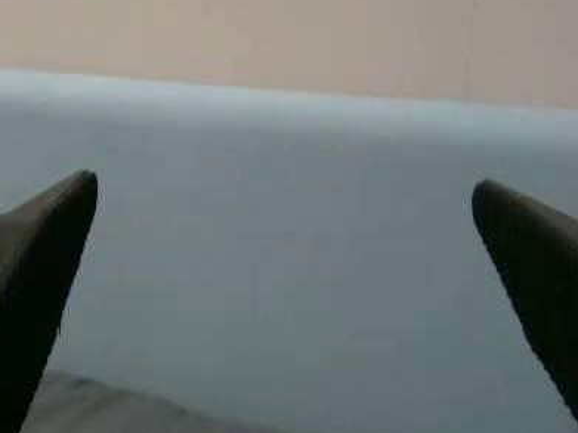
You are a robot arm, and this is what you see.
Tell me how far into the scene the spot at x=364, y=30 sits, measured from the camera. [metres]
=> 0.693 m
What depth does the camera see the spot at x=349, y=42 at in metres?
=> 0.697 m
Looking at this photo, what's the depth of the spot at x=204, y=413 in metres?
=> 0.752 m
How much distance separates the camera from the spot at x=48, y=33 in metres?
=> 0.749 m
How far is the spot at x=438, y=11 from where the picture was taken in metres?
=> 0.681 m
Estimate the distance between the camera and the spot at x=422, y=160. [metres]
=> 0.647 m
